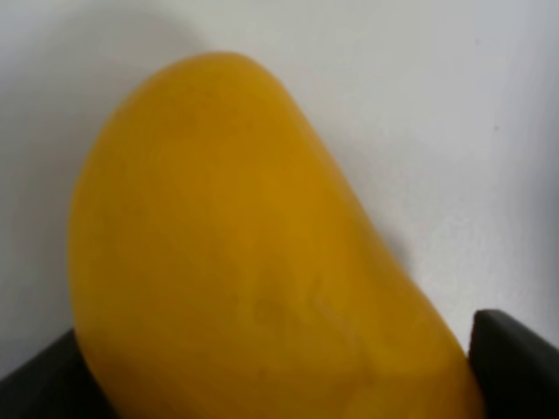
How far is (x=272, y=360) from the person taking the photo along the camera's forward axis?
7.8 centimetres

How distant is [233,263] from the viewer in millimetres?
79

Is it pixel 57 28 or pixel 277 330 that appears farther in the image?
pixel 57 28

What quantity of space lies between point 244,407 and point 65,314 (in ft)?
0.220

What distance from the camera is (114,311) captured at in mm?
79

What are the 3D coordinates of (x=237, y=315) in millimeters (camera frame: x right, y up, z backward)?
(-7, -15, -78)

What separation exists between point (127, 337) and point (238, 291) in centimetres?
1.8

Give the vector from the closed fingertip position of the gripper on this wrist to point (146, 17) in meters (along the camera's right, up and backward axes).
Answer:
(-0.036, 0.076, -0.001)

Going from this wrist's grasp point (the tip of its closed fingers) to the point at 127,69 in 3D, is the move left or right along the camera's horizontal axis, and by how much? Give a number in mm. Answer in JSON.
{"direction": "left", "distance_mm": 40}

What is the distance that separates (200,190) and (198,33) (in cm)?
6.1

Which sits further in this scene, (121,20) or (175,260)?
(121,20)

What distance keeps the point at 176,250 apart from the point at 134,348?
0.050 ft

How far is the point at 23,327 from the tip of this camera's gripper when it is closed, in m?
0.064

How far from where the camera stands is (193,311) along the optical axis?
0.255ft

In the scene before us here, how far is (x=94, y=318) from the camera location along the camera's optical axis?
3.20 inches

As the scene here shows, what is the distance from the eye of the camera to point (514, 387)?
0.334 feet

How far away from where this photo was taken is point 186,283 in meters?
0.078

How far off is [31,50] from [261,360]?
8.9 cm

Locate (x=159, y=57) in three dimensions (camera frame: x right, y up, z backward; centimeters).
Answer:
(-2.9, 3.7, -12.5)

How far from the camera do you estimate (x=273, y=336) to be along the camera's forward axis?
0.079 meters

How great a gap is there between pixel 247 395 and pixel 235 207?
0.028 meters

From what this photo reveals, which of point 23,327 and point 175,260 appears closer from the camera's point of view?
point 175,260

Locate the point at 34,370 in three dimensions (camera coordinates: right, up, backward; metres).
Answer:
(-0.042, -0.027, -0.091)

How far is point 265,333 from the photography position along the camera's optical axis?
0.079 metres
